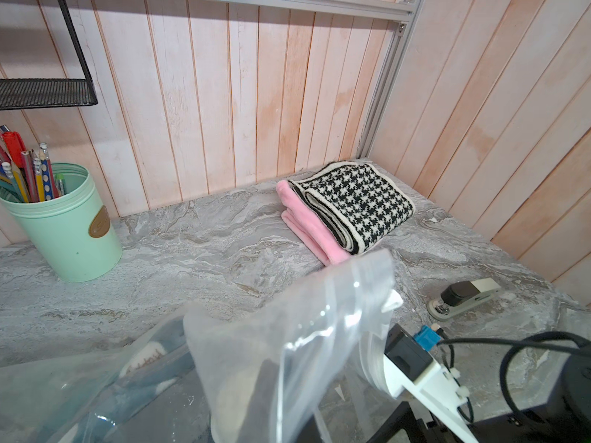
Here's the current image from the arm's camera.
pixel 403,145 to pixel 329,250 depth separation:
0.303 metres
camera-to-pixel 213,228 distance:
0.515 metres
closest between pixel 146,38 and pixel 11,346:
Pixel 11,346
farther object (pixel 52,184 | pixel 18,234):
Pixel 18,234
